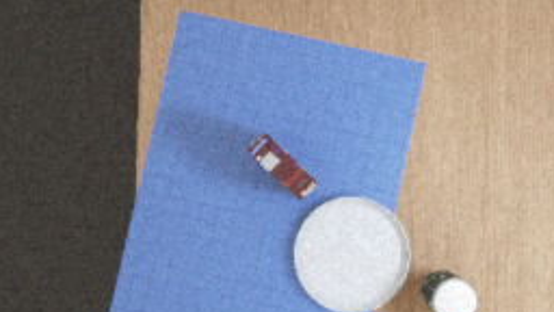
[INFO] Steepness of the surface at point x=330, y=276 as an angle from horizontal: 0 degrees
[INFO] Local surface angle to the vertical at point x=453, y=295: 89 degrees
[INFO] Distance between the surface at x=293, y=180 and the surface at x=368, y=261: 21.9 centimeters
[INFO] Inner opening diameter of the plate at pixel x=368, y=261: 17.6 centimeters
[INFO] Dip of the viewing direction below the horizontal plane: 86 degrees
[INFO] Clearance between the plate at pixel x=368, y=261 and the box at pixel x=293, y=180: 2.5 centimeters
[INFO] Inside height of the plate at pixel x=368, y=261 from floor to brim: 1.6 centimeters
